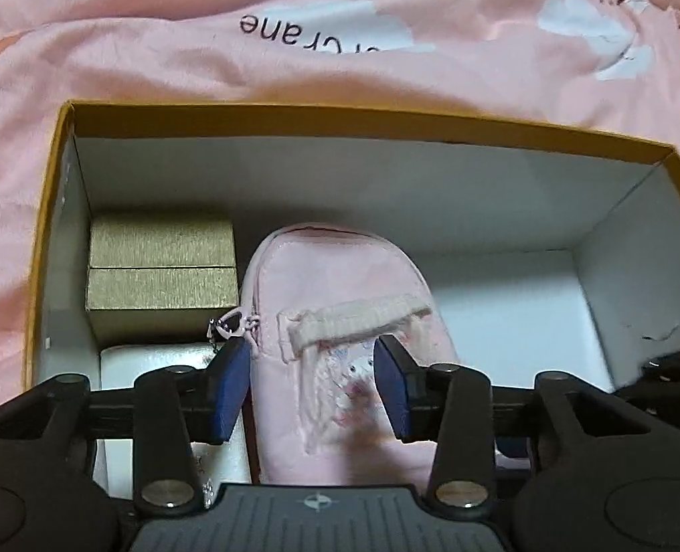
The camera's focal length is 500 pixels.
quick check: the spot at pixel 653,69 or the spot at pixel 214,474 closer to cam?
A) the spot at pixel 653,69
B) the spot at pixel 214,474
B)
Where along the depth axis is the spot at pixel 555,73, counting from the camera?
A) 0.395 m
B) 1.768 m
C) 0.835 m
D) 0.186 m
A)
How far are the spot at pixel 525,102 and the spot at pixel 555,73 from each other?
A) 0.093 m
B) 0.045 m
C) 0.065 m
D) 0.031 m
A)
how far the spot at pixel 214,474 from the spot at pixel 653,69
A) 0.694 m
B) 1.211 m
A)
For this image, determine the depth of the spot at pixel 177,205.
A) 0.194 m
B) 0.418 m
A)
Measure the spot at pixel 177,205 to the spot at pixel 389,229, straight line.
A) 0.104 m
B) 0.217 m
A)
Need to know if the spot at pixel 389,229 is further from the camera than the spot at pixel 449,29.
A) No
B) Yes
A)
